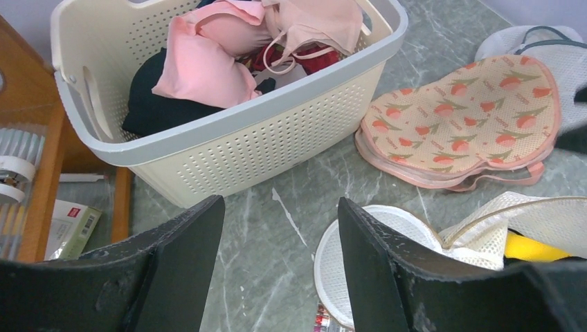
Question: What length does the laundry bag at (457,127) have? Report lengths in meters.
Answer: Best guess, 0.314 m.

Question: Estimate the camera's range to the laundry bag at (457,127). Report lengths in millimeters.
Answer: It's 470 mm away.

